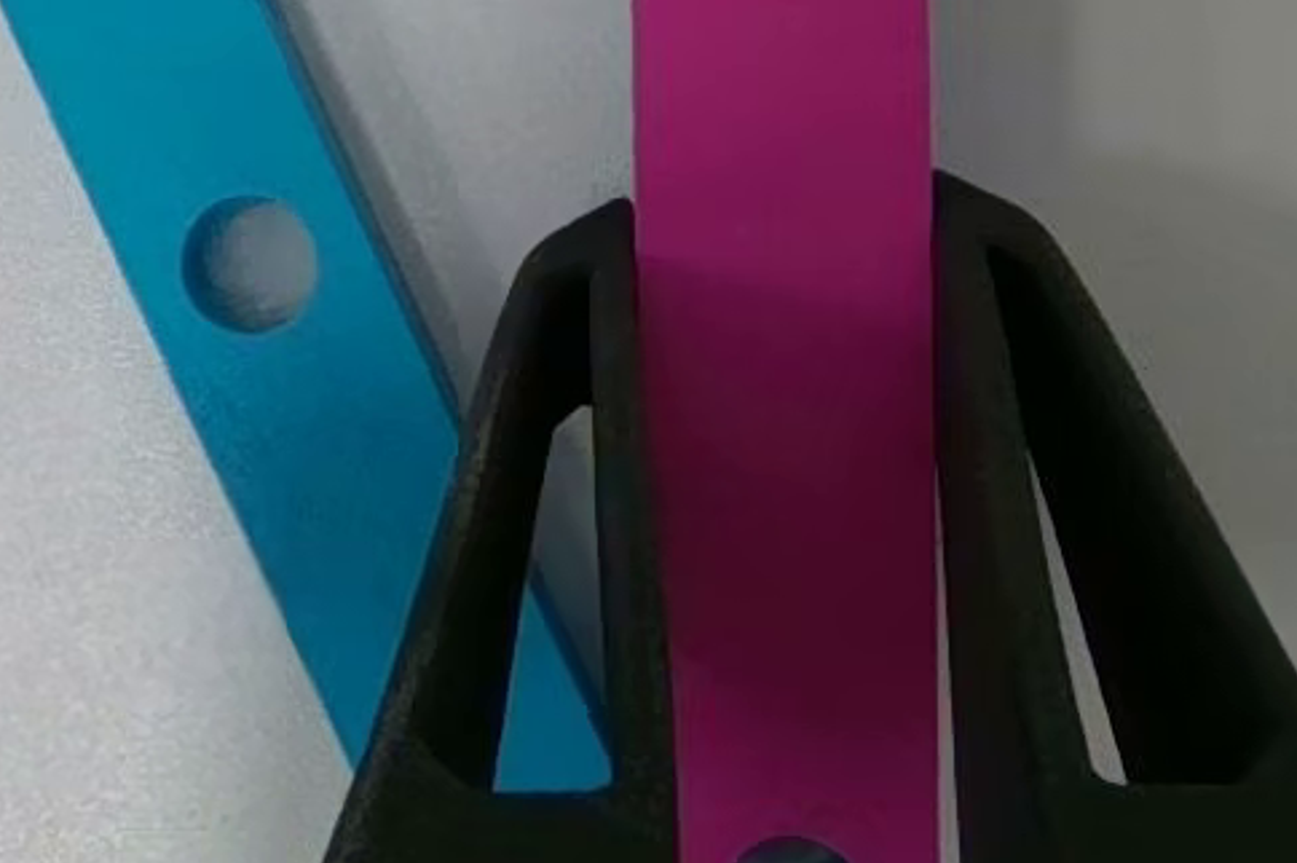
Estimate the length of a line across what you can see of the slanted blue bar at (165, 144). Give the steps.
Physical size ~ 1.9 cm
Opposite edges: (81, 183), (315, 75)
Size in the image = sqrt((315 - 81)**2 + (183 - 75)**2) = 258 px
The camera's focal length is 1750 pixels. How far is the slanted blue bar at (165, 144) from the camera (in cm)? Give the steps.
Depth = focal length * physical size / size in the image = 1750 * 1.9 / 258 = 12.9 cm
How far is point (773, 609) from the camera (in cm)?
11.8
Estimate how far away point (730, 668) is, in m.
0.119
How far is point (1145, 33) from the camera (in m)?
0.128
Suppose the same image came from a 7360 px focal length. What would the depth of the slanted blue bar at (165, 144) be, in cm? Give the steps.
Depth = focal length * physical size / size in the image = 7360 * 1.9 / 258 = 54.2 cm
